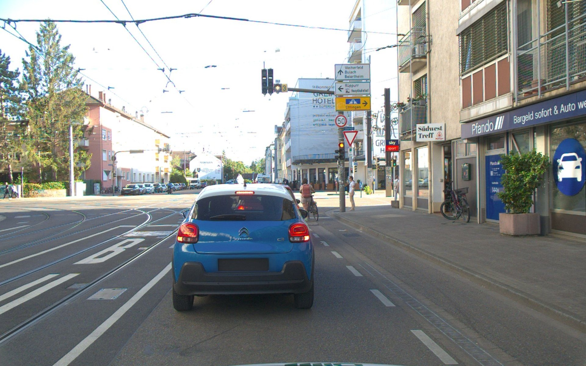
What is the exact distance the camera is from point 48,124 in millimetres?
67983

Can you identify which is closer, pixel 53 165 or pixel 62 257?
pixel 62 257

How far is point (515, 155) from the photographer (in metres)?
11.7

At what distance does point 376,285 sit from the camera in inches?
293

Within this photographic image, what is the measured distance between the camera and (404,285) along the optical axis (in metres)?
7.55

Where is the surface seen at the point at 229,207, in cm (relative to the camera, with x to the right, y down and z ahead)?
(-94, 36, 676)

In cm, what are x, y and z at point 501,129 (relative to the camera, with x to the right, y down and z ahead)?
(522, -124, 1265)

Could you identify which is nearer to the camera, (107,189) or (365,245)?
(365,245)

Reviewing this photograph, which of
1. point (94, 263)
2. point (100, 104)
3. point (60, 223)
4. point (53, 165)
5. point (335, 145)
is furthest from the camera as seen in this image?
point (335, 145)

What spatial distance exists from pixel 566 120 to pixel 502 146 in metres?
3.51

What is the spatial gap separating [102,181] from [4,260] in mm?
62381

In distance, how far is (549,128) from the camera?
11.5 meters

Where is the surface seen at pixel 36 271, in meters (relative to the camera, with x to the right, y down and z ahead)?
(-4.68, 1.56, 8.82)

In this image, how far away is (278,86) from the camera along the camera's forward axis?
907 inches

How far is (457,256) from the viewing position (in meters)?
9.09

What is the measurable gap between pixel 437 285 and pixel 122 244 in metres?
7.98

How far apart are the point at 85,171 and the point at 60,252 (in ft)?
205

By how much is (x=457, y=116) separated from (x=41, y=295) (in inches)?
540

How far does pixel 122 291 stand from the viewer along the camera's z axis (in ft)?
22.9

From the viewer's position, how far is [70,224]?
18459mm

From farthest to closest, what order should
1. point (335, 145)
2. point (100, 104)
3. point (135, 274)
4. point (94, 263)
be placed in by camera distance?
point (335, 145) > point (100, 104) > point (94, 263) > point (135, 274)

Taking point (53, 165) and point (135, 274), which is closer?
point (135, 274)

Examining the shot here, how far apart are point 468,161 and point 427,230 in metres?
3.77
